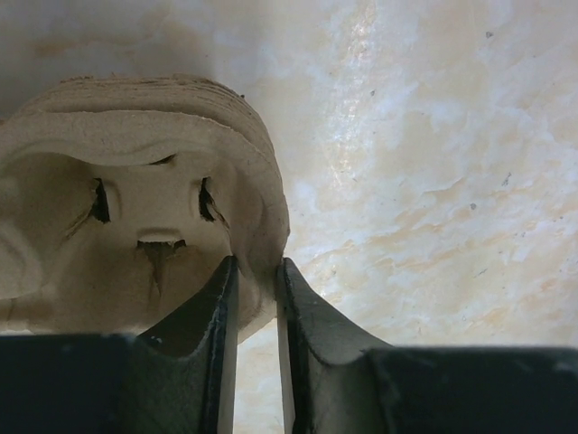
<question>Give an estimate of the distance between pixel (x=139, y=238) and pixel (x=141, y=382).
[A] 24 centimeters
[B] 15 centimeters</question>
<answer>[B]</answer>
<question>checking depth order, pixel (x=553, y=238) or pixel (x=50, y=306) nearer the camera?
[A] pixel (x=553, y=238)
[B] pixel (x=50, y=306)</question>
<answer>[B]</answer>
<question>What's the camera's distance to pixel (x=141, y=382)?
[A] 2 centimeters
[B] 4 centimeters</question>
<answer>[B]</answer>
<question>Looking at this photo, what's the depth of pixel (x=516, y=36)?
[A] 21 centimeters
[B] 11 centimeters</question>
<answer>[A]</answer>
<question>Is pixel (x=237, y=33) further away from the camera than pixel (x=549, y=218)?
[A] No
[B] Yes</question>
<answer>[A]</answer>
<question>distance camera pixel (x=139, y=238)
[A] 26 centimeters
[B] 18 centimeters</question>
<answer>[B]</answer>
<question>What's the distance between pixel (x=237, y=33) and pixel (x=549, y=218)?
[A] 25 centimeters
[B] 15 centimeters</question>
<answer>[A]</answer>
